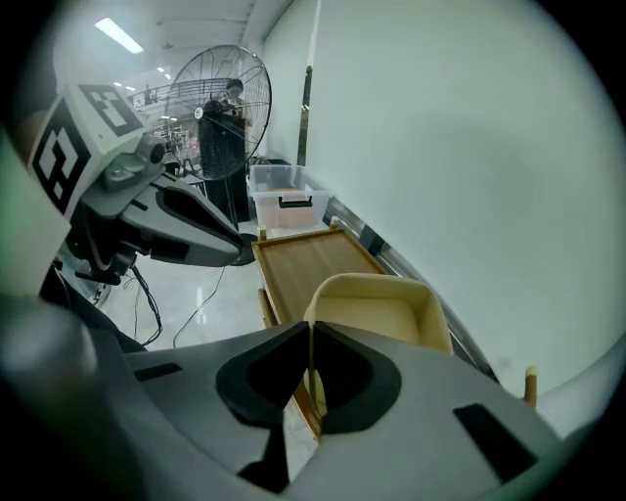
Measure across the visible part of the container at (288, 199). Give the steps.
Real size ≈ 38.7 cm
Opposite edges: (252, 197), (329, 197)
Apparent size = 329 - 252 = 77 px
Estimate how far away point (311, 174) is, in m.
1.006
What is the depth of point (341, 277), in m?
0.140
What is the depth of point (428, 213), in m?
0.380
